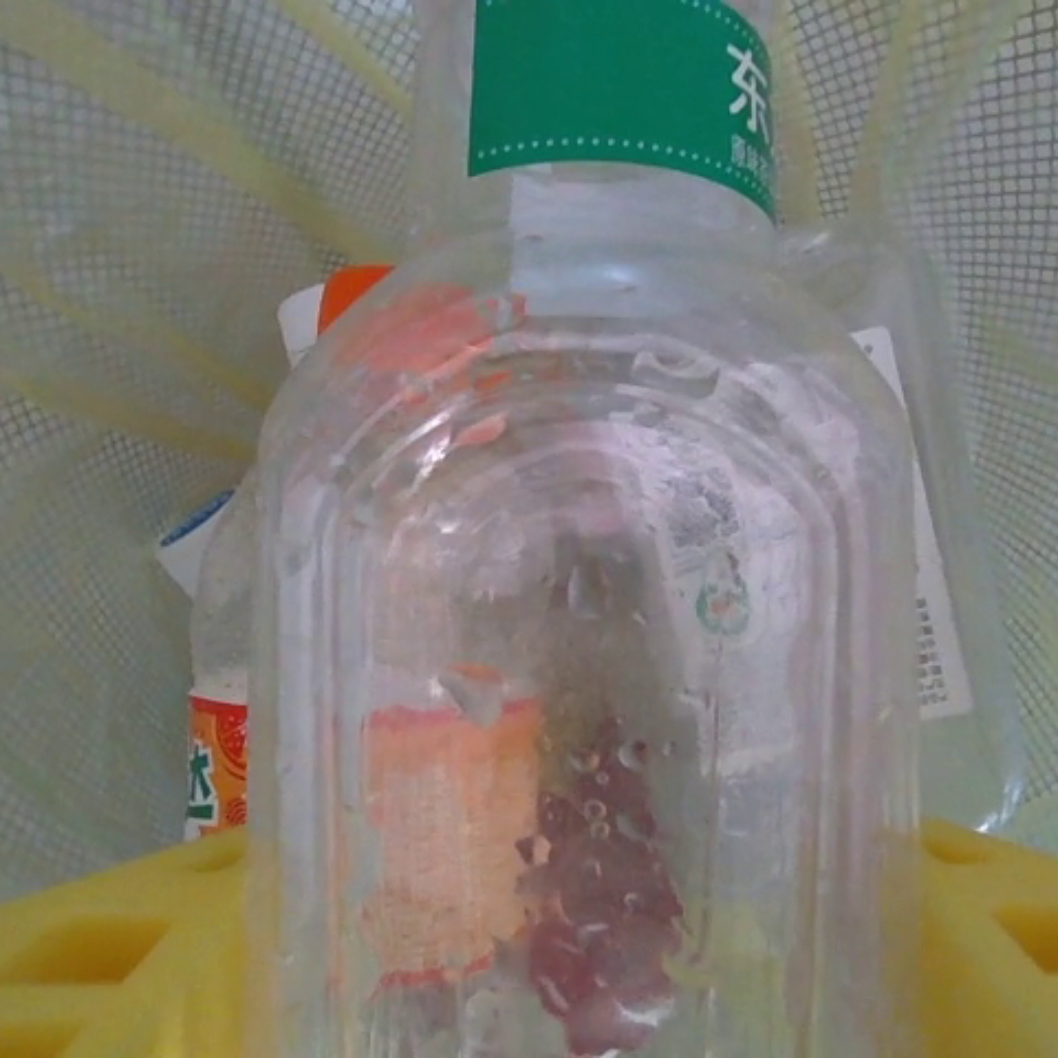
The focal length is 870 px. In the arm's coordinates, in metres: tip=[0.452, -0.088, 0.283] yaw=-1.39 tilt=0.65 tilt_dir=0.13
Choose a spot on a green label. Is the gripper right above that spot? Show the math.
Green label: pixel (649, 82)
Going straight down, the gripper lands at: (576, 859)
Gap right in the image: about 0.007 m
Gap up in the image: about 0.076 m
Image right, in the arm's axes = (cos(yaw), sin(yaw)) = (cos(-1.39), sin(-1.39)) = (0.180, -0.984)
Image up, in the arm's axes = (-sin(yaw), cos(yaw)) = (0.984, 0.180)
Move = gap right * image right + gap up * image up = 0.007 * (0.180, -0.984) + 0.076 * (0.984, 0.180) = (0.076, 0.007) m
Goal = tip + move = (0.452, -0.088) + (0.076, 0.007) = (0.528, -0.081) m
Length of the move = sqrt(0.076^2 + 0.007^2) = 0.076 m
Lined up (within 0.02 m)? 0.076 >= 0.02, so no
